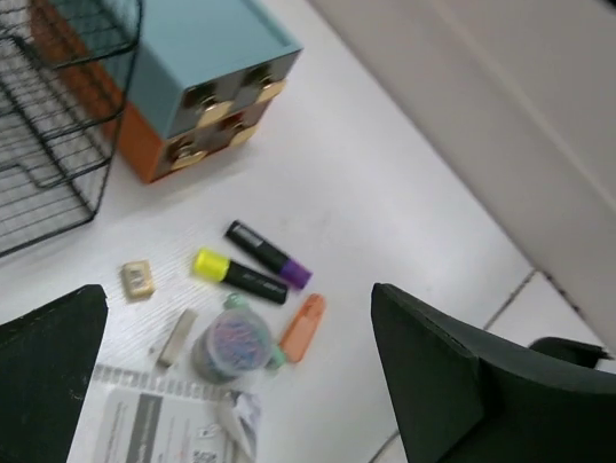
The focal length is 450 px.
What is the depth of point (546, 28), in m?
0.58
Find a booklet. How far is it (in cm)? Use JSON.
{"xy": [158, 450], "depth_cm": 37.0}
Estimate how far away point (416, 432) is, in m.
0.11
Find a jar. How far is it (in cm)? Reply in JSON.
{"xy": [233, 347], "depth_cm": 39.2}
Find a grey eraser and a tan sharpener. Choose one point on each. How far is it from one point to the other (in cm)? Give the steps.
Grey eraser: at (178, 337), depth ~ 41.2 cm
Tan sharpener: at (136, 280), depth ~ 41.9 cm
Difference in the image plane ~ 6.5 cm
Depth difference = 41.9 - 41.2 = 0.7 cm
Total distance = sqrt(difference in the image plane**2 + depth difference**2) = sqrt(6.5**2 + 0.7**2) = 6.5 cm
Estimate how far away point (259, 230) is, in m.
0.52
